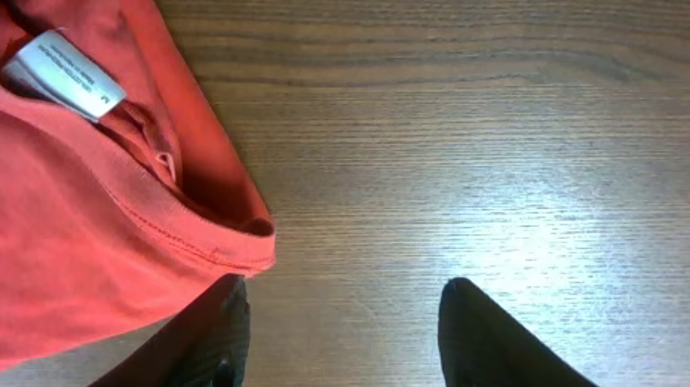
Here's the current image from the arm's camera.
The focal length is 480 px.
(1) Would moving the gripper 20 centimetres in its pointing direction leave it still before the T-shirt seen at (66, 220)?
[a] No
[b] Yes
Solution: a
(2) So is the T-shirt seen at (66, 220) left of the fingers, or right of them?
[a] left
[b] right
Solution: a
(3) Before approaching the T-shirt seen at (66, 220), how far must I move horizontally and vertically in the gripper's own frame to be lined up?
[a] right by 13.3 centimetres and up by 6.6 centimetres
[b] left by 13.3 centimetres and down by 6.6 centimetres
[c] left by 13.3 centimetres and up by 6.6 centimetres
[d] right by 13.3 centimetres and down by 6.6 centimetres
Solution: b
